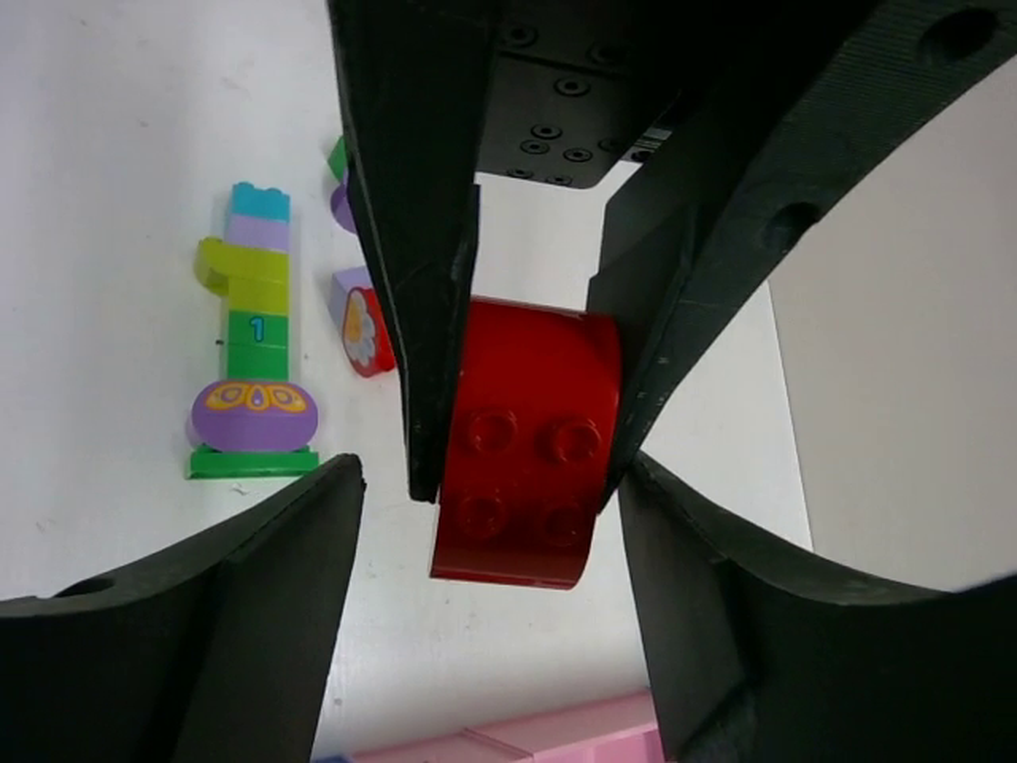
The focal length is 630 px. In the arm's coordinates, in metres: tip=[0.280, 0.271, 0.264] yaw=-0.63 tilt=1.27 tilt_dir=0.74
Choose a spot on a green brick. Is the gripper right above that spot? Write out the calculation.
Green brick: pixel (248, 361)
Going straight down, the gripper lands at: (489, 467)
Offset right in the picture ≈ -0.022 m
Offset up in the picture ≈ 0.093 m
Picture right, in the arm's axes = (cos(yaw), sin(yaw)) = (cos(-0.63), sin(-0.63)) = (0.808, -0.589)
Picture up, in the arm's axes = (-sin(yaw), cos(yaw)) = (0.589, 0.808)
Move = offset right × picture right + offset up × picture up = -0.022 × (0.808, -0.589) + 0.093 × (0.589, 0.808) = (0.037, 0.088) m
New position = tip + move = (0.280, 0.271) + (0.037, 0.088) = (0.317, 0.359) m
Distance to move = √(0.037² + 0.088²) = 0.095 m
Lined up (within 0.02 m)? 0.095 ≥ 0.02, so no
